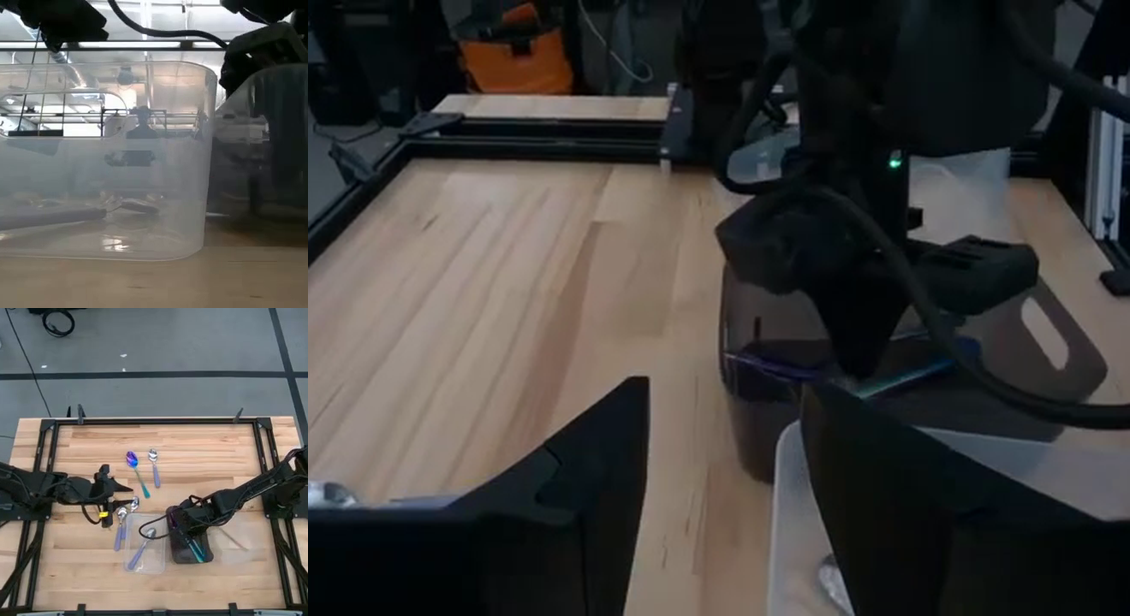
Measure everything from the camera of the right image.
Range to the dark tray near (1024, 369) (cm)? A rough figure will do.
36 cm

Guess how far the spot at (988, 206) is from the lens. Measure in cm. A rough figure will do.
57 cm

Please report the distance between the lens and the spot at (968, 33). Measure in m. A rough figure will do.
0.21 m

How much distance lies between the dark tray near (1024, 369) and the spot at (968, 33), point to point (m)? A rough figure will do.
0.23 m

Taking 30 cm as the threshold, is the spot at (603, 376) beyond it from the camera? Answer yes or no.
yes

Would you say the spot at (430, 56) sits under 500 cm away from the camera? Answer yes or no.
yes

